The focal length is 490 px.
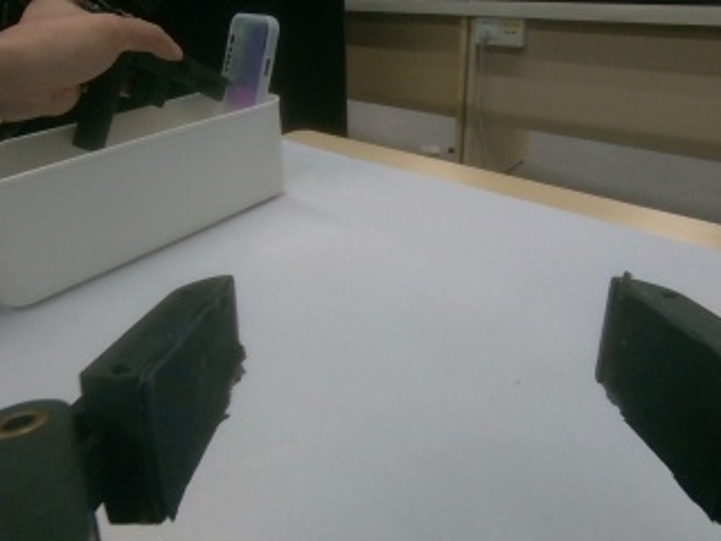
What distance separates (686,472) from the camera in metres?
0.076

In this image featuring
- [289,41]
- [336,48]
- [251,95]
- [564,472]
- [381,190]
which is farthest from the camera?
[336,48]

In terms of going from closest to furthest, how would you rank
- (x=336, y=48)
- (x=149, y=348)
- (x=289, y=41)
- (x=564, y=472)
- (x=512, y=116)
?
(x=149, y=348), (x=564, y=472), (x=289, y=41), (x=336, y=48), (x=512, y=116)

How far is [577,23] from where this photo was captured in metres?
1.548

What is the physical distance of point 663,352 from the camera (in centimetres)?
8.1

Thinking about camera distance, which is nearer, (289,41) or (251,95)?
(251,95)

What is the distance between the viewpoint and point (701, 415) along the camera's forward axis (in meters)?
0.073

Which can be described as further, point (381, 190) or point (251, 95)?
point (381, 190)

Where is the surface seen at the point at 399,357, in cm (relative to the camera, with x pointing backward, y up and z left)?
(-29.8, -5.3, -2.4)

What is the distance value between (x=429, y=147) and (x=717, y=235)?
2.102 meters

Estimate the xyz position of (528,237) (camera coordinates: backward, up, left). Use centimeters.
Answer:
(-40.8, 2.7, -14.2)

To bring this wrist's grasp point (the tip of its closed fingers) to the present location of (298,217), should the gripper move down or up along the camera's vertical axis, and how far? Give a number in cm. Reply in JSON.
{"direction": "up", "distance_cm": 5.6}

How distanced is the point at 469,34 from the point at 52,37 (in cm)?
169.3

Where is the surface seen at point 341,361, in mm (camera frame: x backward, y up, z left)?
(-297, -55, 11)

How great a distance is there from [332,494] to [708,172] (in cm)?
265.9

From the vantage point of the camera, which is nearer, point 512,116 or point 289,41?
point 289,41

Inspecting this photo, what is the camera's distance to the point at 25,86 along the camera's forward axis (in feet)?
1.113

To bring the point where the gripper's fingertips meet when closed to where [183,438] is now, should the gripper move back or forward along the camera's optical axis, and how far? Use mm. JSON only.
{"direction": "back", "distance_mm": 40}

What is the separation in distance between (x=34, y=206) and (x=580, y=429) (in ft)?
1.196

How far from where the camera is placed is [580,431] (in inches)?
9.65

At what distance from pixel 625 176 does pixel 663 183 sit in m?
0.163

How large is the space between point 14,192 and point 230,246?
15.3 centimetres

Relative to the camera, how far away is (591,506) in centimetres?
21.2

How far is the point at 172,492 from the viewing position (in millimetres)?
69

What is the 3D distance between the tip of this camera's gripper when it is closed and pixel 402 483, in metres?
0.149

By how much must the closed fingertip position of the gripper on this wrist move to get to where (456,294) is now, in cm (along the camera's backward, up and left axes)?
(-23.7, -1.0, -5.6)

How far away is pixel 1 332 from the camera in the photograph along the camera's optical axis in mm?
337
